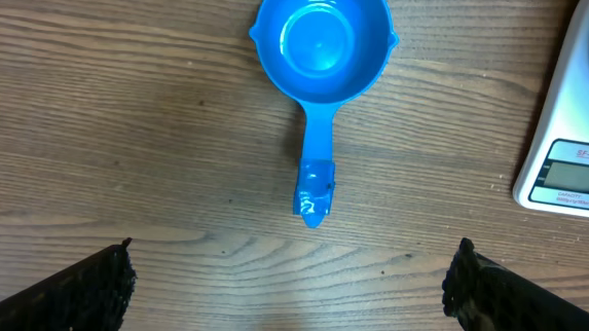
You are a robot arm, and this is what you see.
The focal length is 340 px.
Left or right of the claw is the small blue scoop at <323, 36>?
[A] left
[B] right
[B] right
How much left-right adjustment before the fingers are lined up with the display at <573, 177>?
[A] right 223 millimetres
[B] left 223 millimetres
[A] right 223 millimetres
With 100 millimetres more along my pointing direction, would I still be short of the small blue scoop at <323, 36>?
[A] No
[B] Yes
[B] Yes
